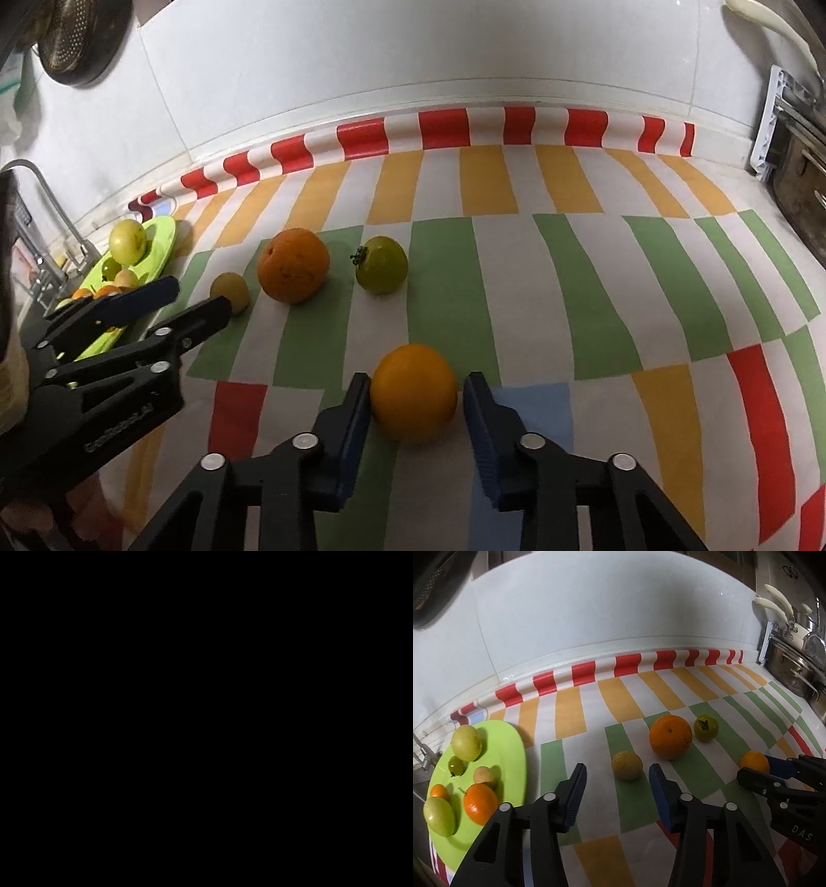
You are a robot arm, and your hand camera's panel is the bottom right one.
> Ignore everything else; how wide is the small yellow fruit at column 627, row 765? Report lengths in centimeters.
I'd say 2.7 centimeters.
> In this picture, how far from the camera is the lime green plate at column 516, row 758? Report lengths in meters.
Roughly 0.138 meters.
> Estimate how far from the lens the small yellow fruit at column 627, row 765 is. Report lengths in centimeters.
Approximately 12.7 centimeters.
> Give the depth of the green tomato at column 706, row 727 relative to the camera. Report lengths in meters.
0.148 meters, roughly.
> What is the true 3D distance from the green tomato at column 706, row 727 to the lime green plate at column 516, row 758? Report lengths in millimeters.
Looks like 200 millimeters.
